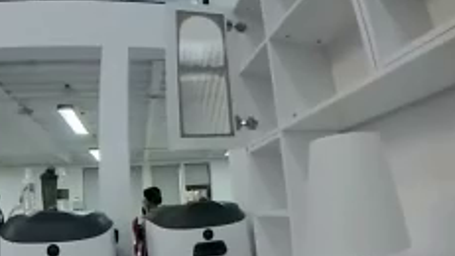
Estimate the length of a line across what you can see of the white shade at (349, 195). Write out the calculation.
Real size ≈ 12.8 cm
Opposite edges: (308, 195), (396, 195)
Size in the image = 396 − 308 = 88 px
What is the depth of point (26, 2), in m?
2.09
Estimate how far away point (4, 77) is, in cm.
284.7
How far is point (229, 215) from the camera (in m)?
1.57
